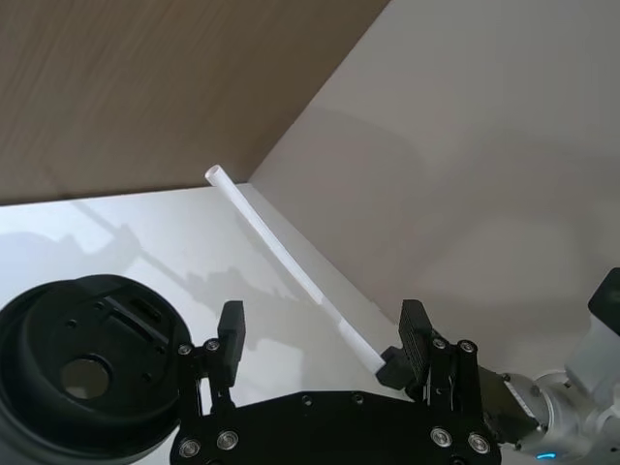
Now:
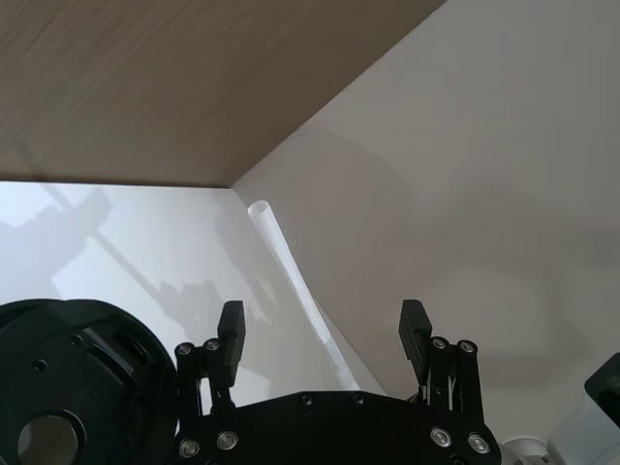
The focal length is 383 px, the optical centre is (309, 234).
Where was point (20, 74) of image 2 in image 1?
[33, 107]
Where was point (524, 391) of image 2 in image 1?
[563, 335]
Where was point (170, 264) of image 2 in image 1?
[195, 257]
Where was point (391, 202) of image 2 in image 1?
[401, 169]
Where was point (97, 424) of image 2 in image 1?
[122, 365]
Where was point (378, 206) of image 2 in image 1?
[388, 175]
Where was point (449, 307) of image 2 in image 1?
[473, 263]
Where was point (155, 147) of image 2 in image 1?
[164, 153]
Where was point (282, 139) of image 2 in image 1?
[286, 126]
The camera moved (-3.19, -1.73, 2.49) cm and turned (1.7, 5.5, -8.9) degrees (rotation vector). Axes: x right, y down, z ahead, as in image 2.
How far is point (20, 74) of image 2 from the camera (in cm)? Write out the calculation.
Same point in image 1: (33, 107)
Lens distortion: small
With the camera's turn undone = (33, 107) rotated by (-1.7, -5.5, 8.9) degrees = (1, 64)
Disparity in x = 1 - 20 = -19 px
Pixels from centre = 1 - 309 = -308 px
Depth = (focal length · move right - pixels from centre · move ahead) / disparity = (383 · (-3.19) - (-308) · 2.49) / (-19) = (-1221.77 - (-766.92)) / (-19) = -454.85 / (-19) = 23.9 cm
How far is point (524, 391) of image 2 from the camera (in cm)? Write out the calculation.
Same point in image 1: (563, 335)
Lens distortion: small
With the camera's turn undone = (563, 335) rotated by (-1.7, -5.5, 8.9) degrees = (497, 375)
Disparity in x = 497 - 524 = -27 px
Pixels from centre = 497 - 309 = 188 px
Depth = (focal length · move right - pixels from centre · move ahead) / disparity = (383 · (-3.19) - 188 · 2.49) / (-27) = (-1221.77 - 468.12) / (-27) = -1689.89 / (-27) = 62.6 cm
